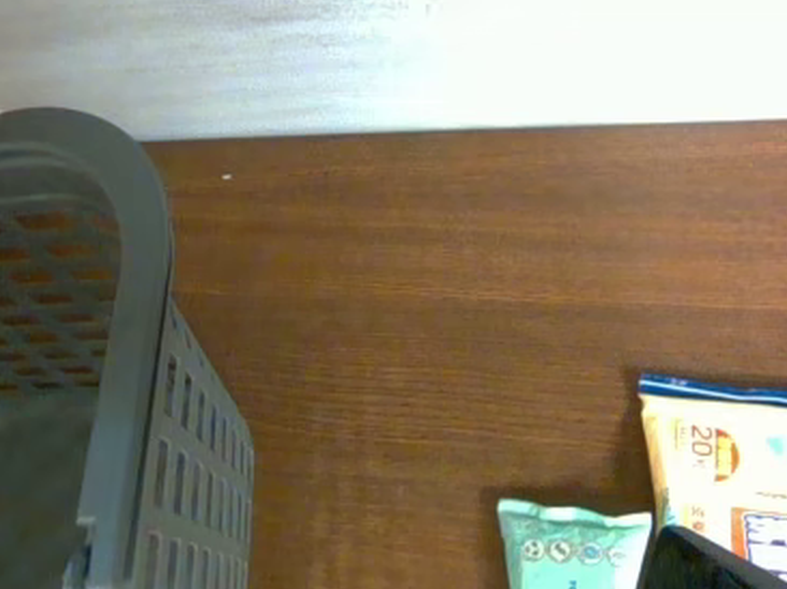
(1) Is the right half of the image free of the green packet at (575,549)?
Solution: no
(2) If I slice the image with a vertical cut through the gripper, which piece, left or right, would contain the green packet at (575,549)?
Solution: right
